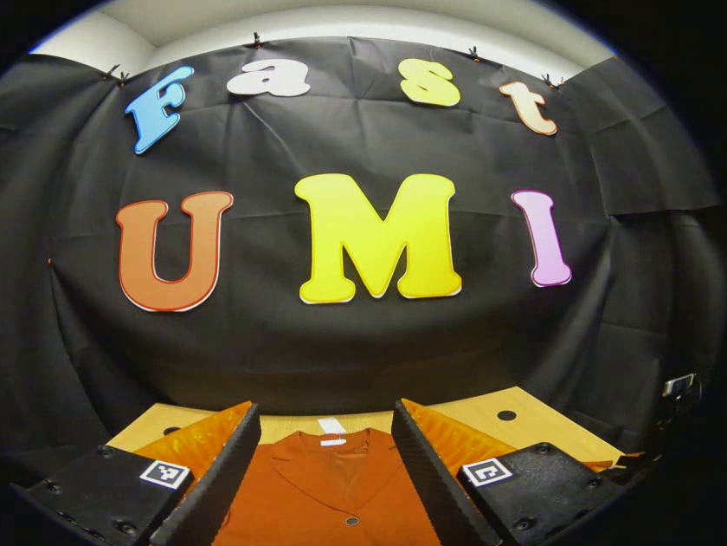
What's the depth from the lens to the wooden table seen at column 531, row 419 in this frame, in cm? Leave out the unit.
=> 47.4
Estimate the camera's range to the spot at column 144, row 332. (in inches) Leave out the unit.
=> 18.1
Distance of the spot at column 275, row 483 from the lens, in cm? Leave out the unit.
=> 30.6
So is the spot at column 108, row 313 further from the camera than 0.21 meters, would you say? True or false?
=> true
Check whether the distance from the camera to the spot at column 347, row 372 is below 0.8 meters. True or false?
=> true
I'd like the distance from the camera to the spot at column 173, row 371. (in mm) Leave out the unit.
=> 485
